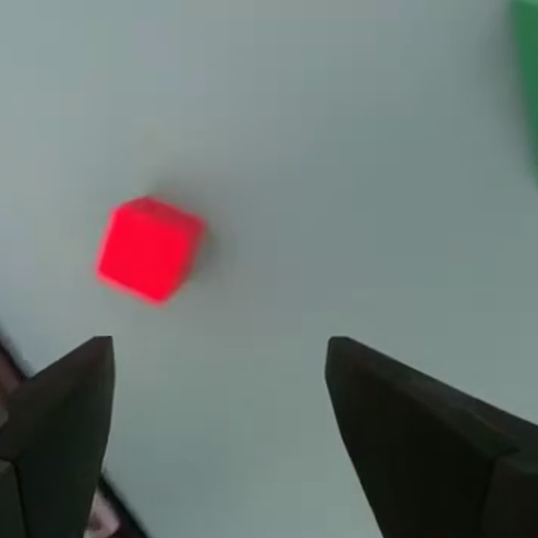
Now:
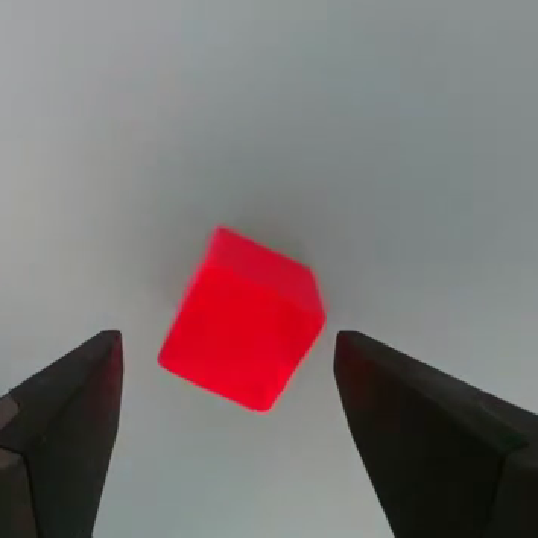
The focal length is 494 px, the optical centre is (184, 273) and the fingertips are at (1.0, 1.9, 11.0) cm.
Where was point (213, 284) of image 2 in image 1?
[132, 225]
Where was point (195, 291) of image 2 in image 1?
[118, 227]
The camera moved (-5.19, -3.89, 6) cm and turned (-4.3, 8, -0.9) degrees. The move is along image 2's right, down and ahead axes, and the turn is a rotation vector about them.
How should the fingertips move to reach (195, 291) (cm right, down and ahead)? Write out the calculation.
In image 1: (118, 227)
Lens distortion: small
With the camera's turn undone = (118, 227) rotated by (4.3, -8, 0.9) degrees = (46, 186)
Parallax in x = 46 - 195 = -149 px
Pixels from centre = 46 - 184 = -138 px
Depth = (focal length * move right - pixels from centre * move ahead) / parallax = (494 * (-5.19) - (-138) * 6) / (-149) = (-2563.86 - (-828)) / (-149) = -1735.86 / (-149) = 11.7 cm
Right of the camera = (x - centre x) * depth / focal length = (195 - 184) * 11.7 / 494 = 0.3 cm
Down from the camera = (y - centre y) * depth / focal length = (291 - 273) * 11.7 / 494 = 0.4 cm
From the fingertips = (right, down, depth) - fingertips = (0.3, 0.4, 11.7) - (1.0, 1.9, 11.0) = (-0.7, -1.5, 0.7) cm
Between the fingers? maybe
